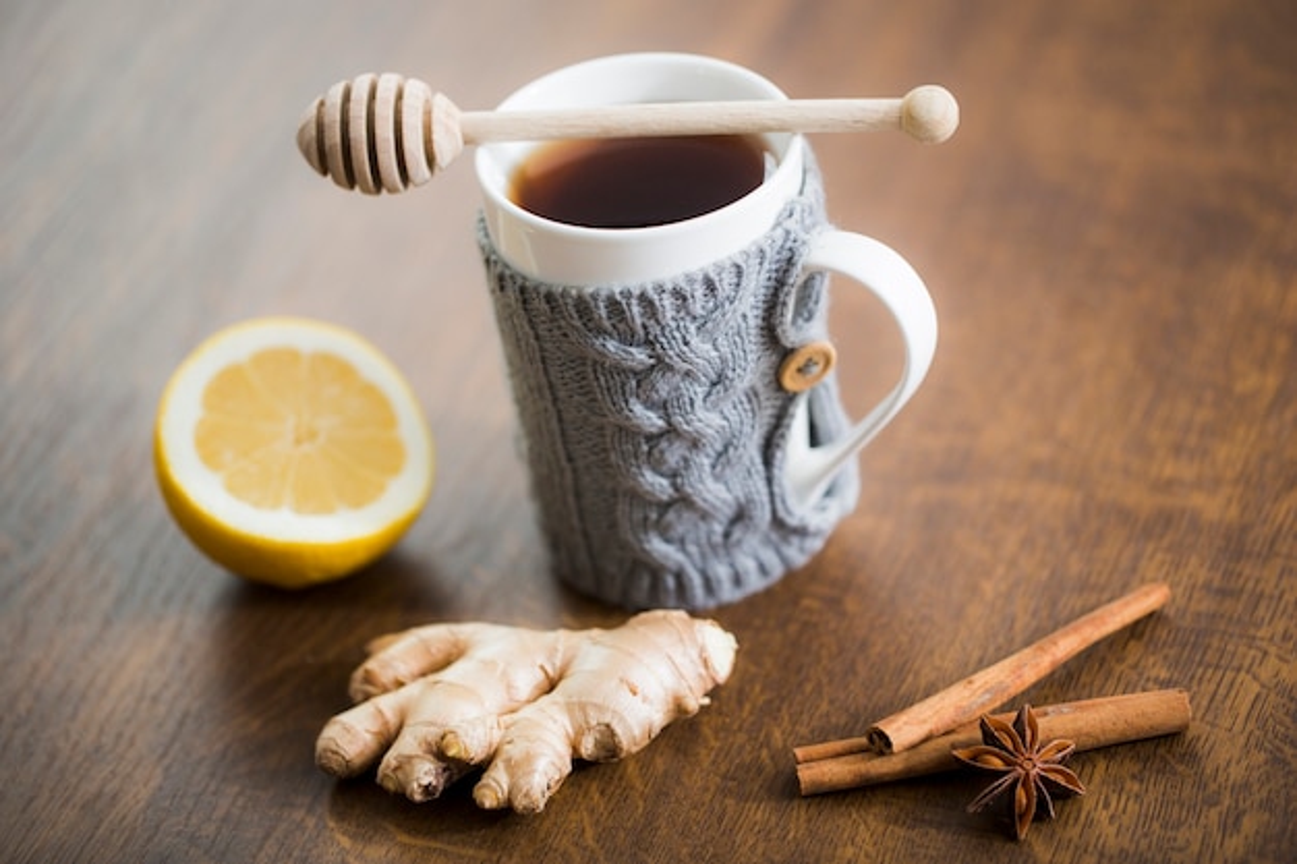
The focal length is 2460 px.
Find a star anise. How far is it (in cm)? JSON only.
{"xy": [1022, 767], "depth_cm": 56.7}
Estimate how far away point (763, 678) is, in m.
0.62
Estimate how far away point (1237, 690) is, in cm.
59.1
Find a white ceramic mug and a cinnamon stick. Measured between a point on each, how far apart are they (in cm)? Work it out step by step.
White ceramic mug: at (701, 237), depth ≈ 56.2 cm
Cinnamon stick: at (1051, 720), depth ≈ 58.5 cm
Gap in the image plane ≈ 14.1 cm
Depth gap = 58.5 − 56.2 = 2.3 cm
Total distance = √(gap in the image plane² + depth gap²) = √(14.1² + 2.3²) = 14.3 cm
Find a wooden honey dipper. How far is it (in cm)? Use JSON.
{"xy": [434, 129], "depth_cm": 56.7}
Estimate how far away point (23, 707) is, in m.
0.63
